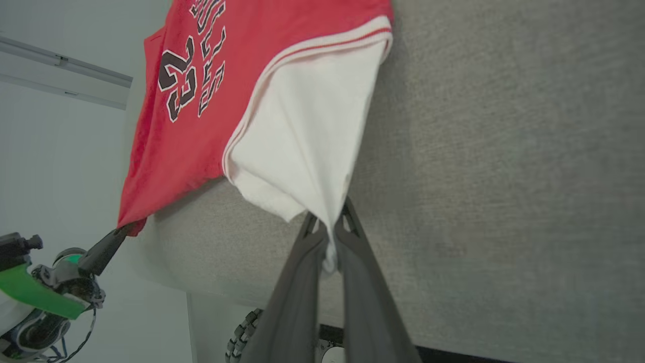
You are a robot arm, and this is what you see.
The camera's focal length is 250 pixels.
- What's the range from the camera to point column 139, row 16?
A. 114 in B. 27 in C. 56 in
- B. 27 in
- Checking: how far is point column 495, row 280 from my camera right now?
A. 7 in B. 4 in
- B. 4 in
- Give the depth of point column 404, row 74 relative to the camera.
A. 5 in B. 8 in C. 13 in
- A. 5 in
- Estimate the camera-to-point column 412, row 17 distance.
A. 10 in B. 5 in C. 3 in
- B. 5 in
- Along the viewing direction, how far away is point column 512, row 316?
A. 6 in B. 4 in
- B. 4 in
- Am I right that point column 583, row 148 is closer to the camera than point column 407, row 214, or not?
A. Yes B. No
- A. Yes
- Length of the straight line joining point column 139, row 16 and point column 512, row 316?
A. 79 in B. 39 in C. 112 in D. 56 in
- B. 39 in
